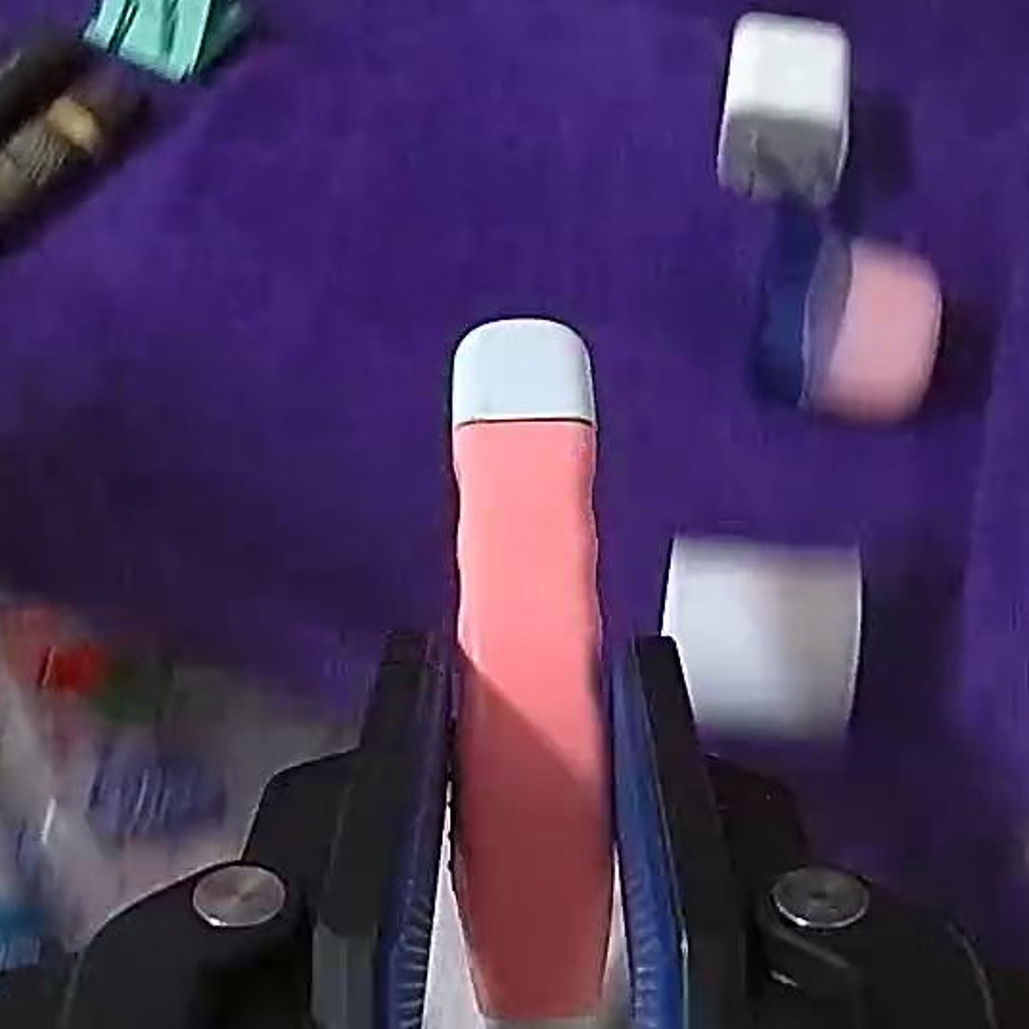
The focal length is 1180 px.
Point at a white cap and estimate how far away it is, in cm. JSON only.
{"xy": [520, 368], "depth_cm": 13.3}
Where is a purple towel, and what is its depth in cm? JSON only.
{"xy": [179, 420], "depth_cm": 23.5}
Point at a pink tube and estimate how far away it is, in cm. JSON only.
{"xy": [529, 775], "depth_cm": 11.1}
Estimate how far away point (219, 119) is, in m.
0.28
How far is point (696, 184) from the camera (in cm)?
25.8
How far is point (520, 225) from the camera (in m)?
0.26
